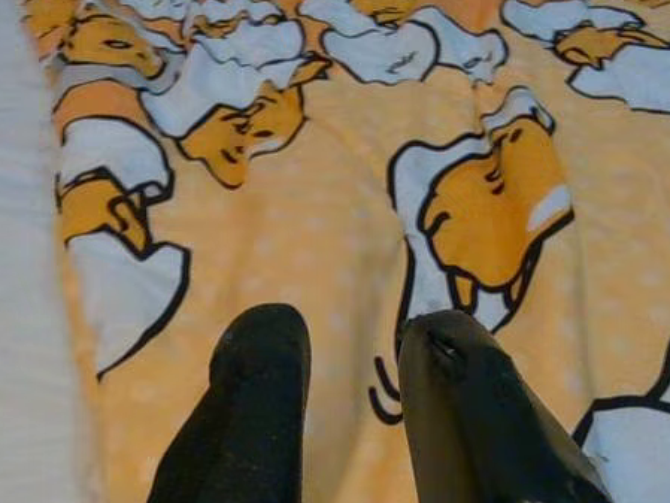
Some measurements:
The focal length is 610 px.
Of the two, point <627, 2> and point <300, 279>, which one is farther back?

point <627, 2>

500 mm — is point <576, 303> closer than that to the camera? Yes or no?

yes

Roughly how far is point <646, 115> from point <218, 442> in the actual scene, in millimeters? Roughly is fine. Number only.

485

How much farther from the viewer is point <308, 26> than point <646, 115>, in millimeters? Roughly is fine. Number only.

156

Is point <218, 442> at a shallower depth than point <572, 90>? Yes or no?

yes

